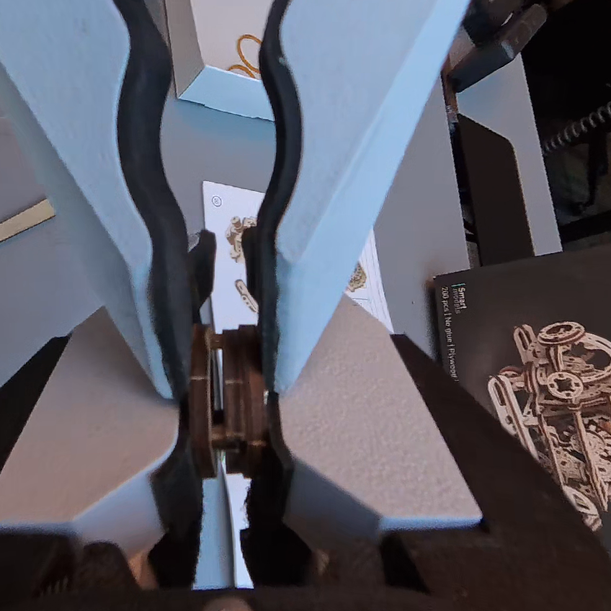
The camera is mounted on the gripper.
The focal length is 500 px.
- In terms of distance from the camera, does pixel (66, 162) exceed pixel (196, 580)? Reply YES or NO.
- NO
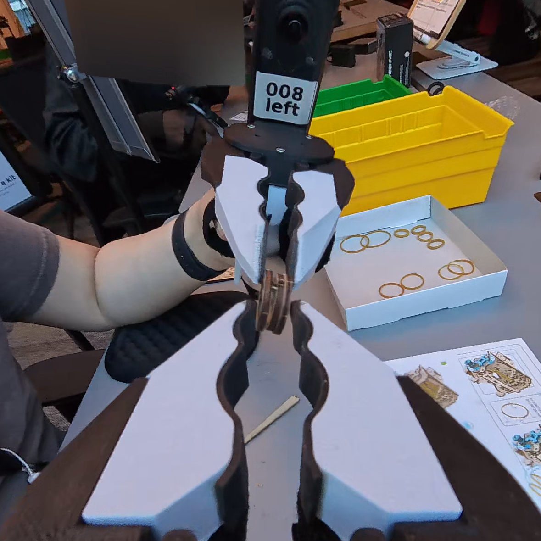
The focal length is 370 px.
- In terms of distance from the camera, does pixel (73, 206) exceed pixel (517, 211)? Reply YES or NO.
- YES
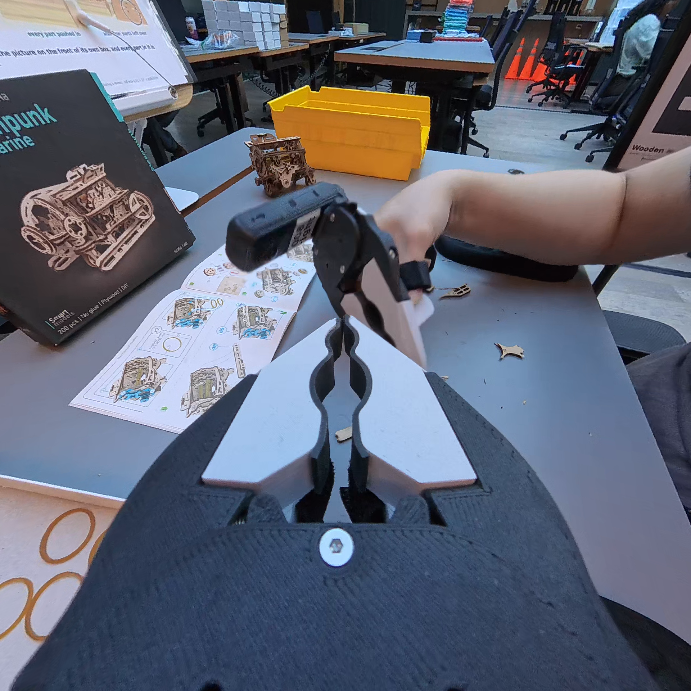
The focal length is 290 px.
- In terms of distance from the camera, does pixel (678, 659) exceed pixel (166, 116)? Reply YES or NO.
- NO
